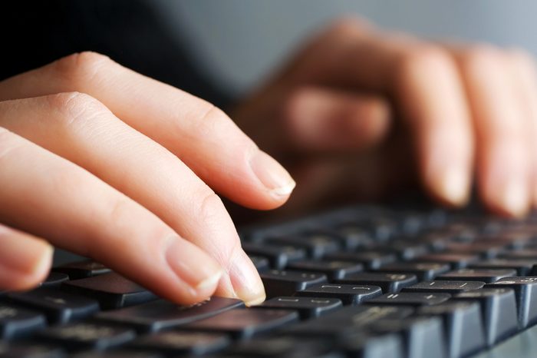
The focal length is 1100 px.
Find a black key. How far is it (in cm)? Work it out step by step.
Position in the image: (167, 313)
Endpoints: (98, 318), (242, 304)
Apparent span = sqrt((242 - 98)^2 + (318 - 304)^2) = 145 px
True span: about 2.6 cm
Distance from the camera = focal length * true span / apparent span = 1100 * 2.6 / 145 = 19.7 cm
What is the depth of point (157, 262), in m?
0.206
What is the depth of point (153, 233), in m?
0.211
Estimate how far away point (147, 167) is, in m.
0.228
